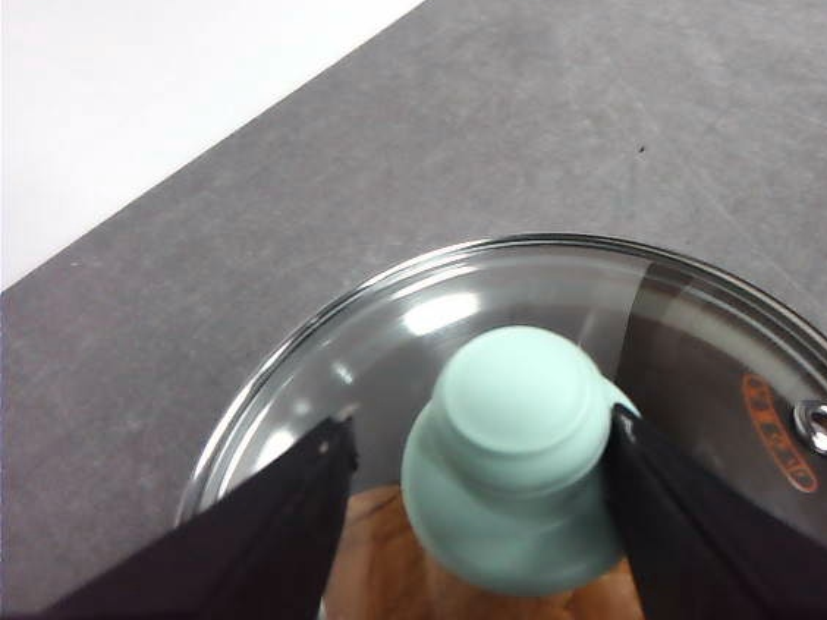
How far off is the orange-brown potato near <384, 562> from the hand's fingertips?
I'd put it at 4.1 centimeters.

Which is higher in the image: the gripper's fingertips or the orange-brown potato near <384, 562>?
In the image, the gripper's fingertips appear higher than the orange-brown potato near <384, 562>.

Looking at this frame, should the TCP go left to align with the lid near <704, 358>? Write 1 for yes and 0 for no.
0

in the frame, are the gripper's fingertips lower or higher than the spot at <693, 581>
The gripper's fingertips are higher in the frame.

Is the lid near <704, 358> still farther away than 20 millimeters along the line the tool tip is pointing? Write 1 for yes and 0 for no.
1

